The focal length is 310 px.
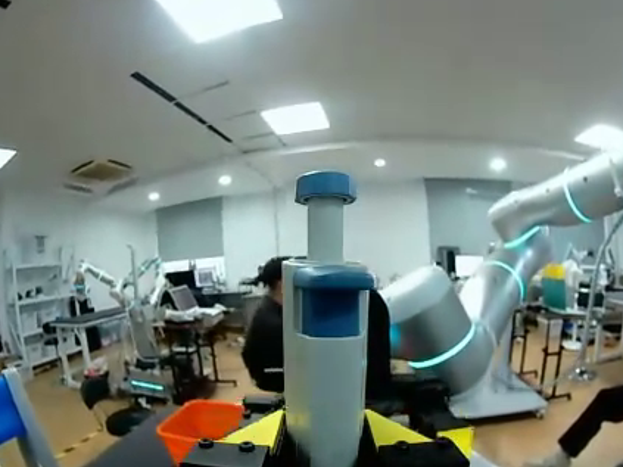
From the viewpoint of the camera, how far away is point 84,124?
2.281 m

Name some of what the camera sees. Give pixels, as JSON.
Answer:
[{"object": "pipette", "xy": [324, 414]}]

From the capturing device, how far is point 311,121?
3.162 meters

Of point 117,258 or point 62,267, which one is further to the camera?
point 117,258

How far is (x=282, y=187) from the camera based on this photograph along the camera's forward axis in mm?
5648

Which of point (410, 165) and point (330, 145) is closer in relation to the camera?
point (330, 145)

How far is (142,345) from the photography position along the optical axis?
2.496 meters

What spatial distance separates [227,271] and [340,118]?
3676 mm

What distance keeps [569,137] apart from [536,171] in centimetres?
153.0

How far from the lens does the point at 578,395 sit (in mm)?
1584

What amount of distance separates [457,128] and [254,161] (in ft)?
8.487

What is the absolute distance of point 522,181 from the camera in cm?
489.1

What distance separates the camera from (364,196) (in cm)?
533.6

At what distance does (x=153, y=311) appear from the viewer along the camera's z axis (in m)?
2.771

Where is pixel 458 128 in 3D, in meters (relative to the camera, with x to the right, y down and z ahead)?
(1.687, -1.308, 3.271)

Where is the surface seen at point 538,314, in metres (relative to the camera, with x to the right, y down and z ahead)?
(1.685, 0.514, 1.822)

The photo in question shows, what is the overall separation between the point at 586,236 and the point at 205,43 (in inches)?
261.46

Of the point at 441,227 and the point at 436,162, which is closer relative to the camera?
the point at 436,162
